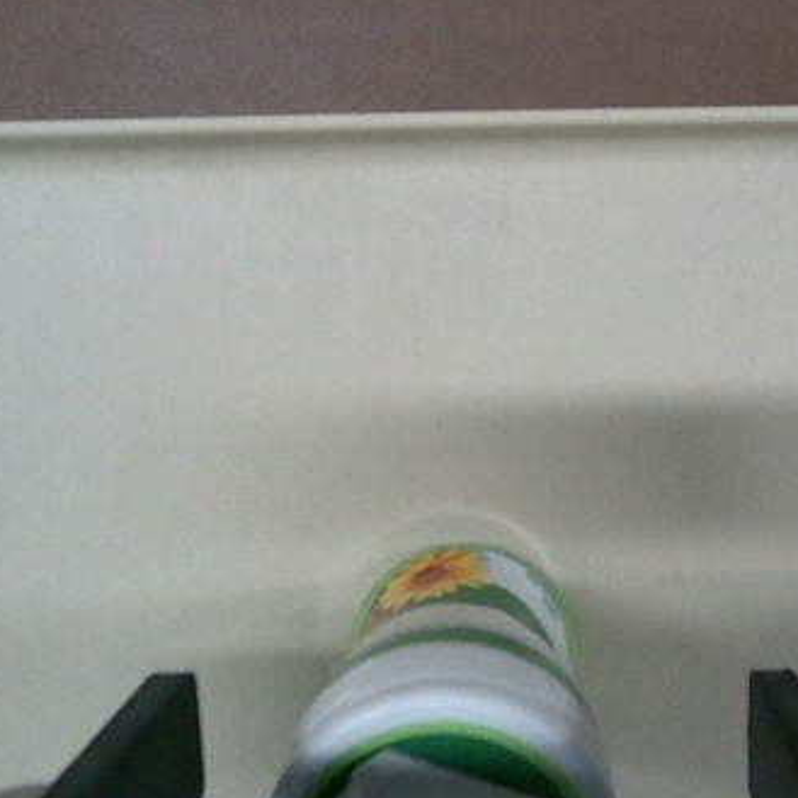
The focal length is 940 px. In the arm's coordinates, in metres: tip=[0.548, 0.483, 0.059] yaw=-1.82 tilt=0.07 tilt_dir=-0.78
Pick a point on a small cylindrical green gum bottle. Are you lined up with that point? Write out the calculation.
Small cylindrical green gum bottle: pixel (449, 748)
Spot straight below the gripper: (478, 679)
Gap right in the image ≈ -0.004 m
Gap up in the image ≈ -0.001 m
Image right, in the arm's axes = (cos(yaw), sin(yaw)) = (cos(-1.82), sin(-1.82)) = (-0.247, -0.969)
Image up, in the arm's axes = (-sin(yaw), cos(yaw)) = (0.969, -0.247)
Move = gap right × image right + gap up × image up = -0.004 × (-0.247, -0.969) + (-0.001) × (0.969, -0.247) = (0.000, 0.004) m
Goal = tip + move = (0.548, 0.483) + (0.000, 0.004) = (0.548, 0.487) m
Length of the move = √(0.000² + 0.004²) = 0.004 m
Lined up (within 0.02 m)? 0.004 < 0.02, so yes
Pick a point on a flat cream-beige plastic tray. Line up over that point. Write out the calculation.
Flat cream-beige plastic tray: pixel (93, 333)
Spot straight below the gripper: (478, 679)
Gap right in the image ≈ -0.089 m
Gap up in the image ≈ 0.057 m
Image right, in the arm's axes = (cos(yaw), sin(yaw)) = (cos(-1.82), sin(-1.82)) = (-0.247, -0.969)
Image up, in the arm's axes = (-sin(yaw), cos(yaw)) = (0.969, -0.247)
Move = gap right × image right + gap up × image up = -0.089 × (-0.247, -0.969) + 0.057 × (0.969, -0.247) = (0.077, 0.072) m
Goal = tip + move = (0.548, 0.483) + (0.077, 0.072) = (0.625, 0.555) m
Length of the move = √(0.077² + 0.072²) = 0.105 m
Lined up to begin with (within 0.02 m)? 0.105 ≥ 0.02, so no
